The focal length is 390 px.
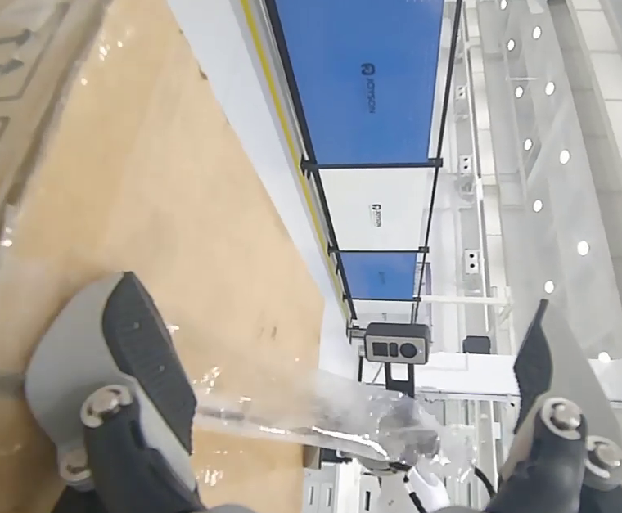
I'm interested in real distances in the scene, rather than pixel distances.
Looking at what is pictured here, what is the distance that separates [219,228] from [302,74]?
2.760m

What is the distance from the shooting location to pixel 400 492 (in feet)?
1.221

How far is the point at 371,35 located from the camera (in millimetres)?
2361

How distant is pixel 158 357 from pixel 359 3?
2585mm

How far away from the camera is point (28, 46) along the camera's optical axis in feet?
0.342

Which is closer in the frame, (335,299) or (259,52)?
(259,52)

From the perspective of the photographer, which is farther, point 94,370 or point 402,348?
point 402,348

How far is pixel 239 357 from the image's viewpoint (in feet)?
0.549

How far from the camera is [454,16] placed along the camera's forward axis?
2.175 meters

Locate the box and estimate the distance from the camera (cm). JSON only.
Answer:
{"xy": [136, 177], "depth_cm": 12.5}

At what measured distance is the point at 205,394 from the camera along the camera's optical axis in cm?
14.1

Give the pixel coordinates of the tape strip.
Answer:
(300,424)

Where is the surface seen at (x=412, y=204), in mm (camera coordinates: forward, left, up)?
(3694, -970, 498)

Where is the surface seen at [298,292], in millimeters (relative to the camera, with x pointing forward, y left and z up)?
(269, 8, -25)

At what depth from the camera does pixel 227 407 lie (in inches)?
6.05

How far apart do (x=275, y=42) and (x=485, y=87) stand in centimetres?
893.3

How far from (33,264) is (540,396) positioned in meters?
0.108

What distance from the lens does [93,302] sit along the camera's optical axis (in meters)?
0.084

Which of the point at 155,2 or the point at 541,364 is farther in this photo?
the point at 155,2
